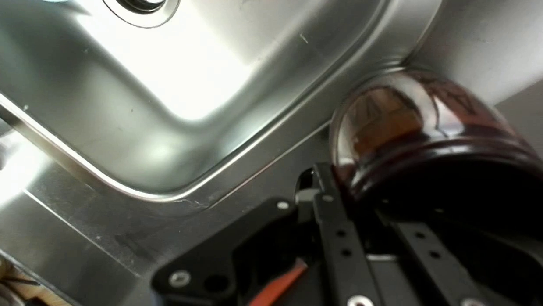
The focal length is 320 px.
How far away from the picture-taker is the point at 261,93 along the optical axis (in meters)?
0.38

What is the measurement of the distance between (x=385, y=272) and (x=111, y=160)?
33.0 cm

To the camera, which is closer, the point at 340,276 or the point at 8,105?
the point at 340,276

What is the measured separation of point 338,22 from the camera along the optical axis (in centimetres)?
33.1

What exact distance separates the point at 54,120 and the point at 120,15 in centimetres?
15.4

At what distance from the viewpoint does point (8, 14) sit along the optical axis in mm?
388

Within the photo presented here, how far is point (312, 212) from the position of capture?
125 millimetres

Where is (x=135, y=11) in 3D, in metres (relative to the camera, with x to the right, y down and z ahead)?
(-0.166, -0.173, 0.395)

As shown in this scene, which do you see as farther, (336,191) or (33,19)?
(33,19)

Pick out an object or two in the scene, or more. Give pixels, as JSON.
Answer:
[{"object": "cup", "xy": [421, 122]}, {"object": "sink", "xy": [165, 196]}]

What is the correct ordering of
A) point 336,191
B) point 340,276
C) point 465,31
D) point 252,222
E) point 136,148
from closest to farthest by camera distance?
point 340,276
point 252,222
point 336,191
point 465,31
point 136,148

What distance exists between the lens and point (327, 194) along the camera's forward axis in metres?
0.13

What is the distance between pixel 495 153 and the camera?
11.3 cm

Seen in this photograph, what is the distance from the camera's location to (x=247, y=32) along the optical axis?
1.211ft

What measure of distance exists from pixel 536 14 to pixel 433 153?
0.27 metres

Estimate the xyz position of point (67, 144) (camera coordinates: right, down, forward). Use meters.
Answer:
(-0.208, -0.009, 0.329)

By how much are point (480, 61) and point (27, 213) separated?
22.19 inches

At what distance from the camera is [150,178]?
0.36 meters
